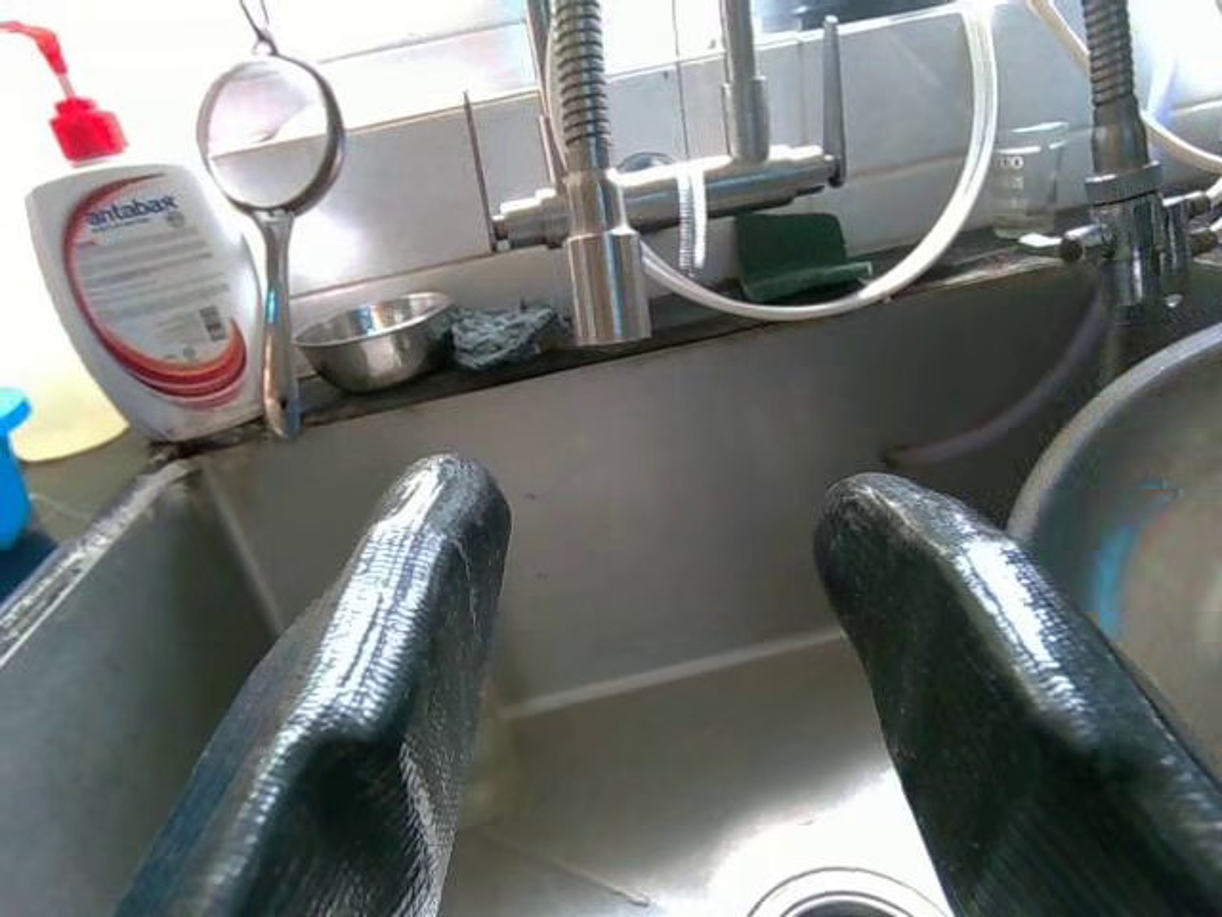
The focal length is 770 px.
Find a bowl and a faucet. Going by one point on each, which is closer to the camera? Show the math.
Bowl: at (379, 344), depth ≈ 39.9 cm
Faucet: at (596, 211), depth ≈ 22.7 cm
Compare the depths: 22.7 < 39.9
Closer: faucet
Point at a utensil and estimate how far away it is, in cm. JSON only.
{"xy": [270, 128], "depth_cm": 40.0}
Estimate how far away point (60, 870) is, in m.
0.256
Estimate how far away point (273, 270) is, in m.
0.399
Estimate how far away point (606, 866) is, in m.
0.405
